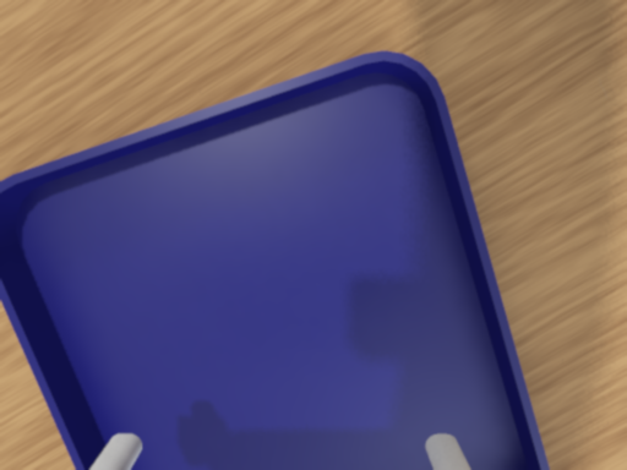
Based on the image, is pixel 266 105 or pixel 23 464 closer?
pixel 266 105

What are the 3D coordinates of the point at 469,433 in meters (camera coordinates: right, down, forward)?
(0.080, 0.102, 0.219)

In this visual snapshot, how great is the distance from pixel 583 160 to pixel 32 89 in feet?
0.86

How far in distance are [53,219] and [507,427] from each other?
248mm

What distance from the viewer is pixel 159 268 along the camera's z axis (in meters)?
0.21

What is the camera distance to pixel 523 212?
0.21 meters

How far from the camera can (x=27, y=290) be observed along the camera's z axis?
20.0 centimetres

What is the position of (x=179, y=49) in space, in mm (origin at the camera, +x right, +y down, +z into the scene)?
(-62, -85, 196)

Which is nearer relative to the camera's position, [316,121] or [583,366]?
[316,121]

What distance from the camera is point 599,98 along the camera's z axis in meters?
0.20

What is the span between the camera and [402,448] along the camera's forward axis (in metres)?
0.22

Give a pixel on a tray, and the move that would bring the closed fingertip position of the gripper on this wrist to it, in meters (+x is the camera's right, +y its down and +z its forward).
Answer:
(271, 285), offset (-0.010, -0.050, 0.055)

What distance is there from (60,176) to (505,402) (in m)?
0.24

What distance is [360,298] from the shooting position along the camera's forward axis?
0.687ft

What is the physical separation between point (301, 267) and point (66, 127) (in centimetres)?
12.9

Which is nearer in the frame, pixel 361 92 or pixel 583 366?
pixel 361 92

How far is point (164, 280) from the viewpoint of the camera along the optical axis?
207 millimetres

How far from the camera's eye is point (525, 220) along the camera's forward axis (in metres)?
0.21
